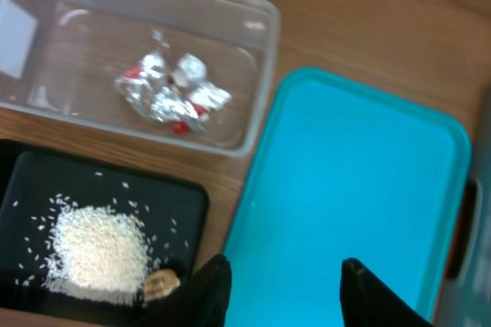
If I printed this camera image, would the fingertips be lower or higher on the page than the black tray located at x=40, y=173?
The fingertips are lower in the camera image.
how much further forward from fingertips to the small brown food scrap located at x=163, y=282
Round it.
In the pointing direction, the distance still to close between the jaws and the small brown food scrap located at x=163, y=282 is 20 cm.
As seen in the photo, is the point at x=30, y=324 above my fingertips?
No.
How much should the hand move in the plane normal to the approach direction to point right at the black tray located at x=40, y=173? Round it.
To line the gripper up with the black tray located at x=40, y=173 in its own frame, it should move 32 cm left and 11 cm down.
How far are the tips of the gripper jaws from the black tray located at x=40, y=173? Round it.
The black tray located at x=40, y=173 is located 43 cm from the end effector's fingertips.
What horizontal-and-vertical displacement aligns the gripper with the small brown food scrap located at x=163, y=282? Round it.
In the plane normal to the approach direction, the tool must move to align with the small brown food scrap located at x=163, y=282 by 16 cm left and 23 cm down.
